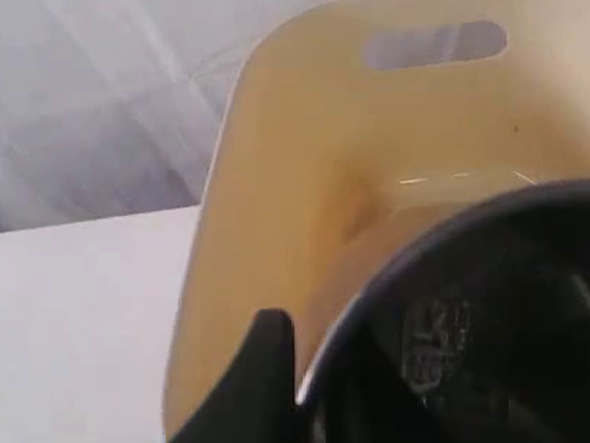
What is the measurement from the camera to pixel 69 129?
1.769 feet

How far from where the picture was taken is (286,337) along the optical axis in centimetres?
10.6

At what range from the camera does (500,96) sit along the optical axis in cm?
37.4

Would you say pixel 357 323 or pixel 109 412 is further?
pixel 109 412

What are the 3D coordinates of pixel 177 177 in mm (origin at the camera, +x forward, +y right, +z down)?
(578, -96, -36)

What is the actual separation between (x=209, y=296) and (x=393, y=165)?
19.4cm

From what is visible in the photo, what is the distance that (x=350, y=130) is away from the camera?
1.345 feet

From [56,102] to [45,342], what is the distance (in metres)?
0.172

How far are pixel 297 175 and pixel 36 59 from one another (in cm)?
21.7

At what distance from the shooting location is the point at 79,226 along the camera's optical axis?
0.520 meters

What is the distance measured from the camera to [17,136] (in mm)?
548

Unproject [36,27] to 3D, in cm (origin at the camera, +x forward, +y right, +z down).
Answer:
(45.5, -16.9, -12.6)

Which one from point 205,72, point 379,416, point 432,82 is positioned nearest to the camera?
point 379,416

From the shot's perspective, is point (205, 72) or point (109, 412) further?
point (205, 72)

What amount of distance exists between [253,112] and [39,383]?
23.6cm

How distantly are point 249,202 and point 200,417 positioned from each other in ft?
0.829

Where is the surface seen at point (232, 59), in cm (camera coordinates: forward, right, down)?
(46.2, -4.2, -10.8)

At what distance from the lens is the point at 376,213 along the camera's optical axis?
447 mm

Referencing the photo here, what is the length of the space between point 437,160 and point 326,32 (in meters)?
0.123

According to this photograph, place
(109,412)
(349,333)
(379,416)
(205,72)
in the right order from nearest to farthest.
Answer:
(379,416) → (349,333) → (109,412) → (205,72)

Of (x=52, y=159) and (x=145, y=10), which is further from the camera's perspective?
(x=52, y=159)

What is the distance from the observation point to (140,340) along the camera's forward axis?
446 mm

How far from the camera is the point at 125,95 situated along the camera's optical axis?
1.649 ft
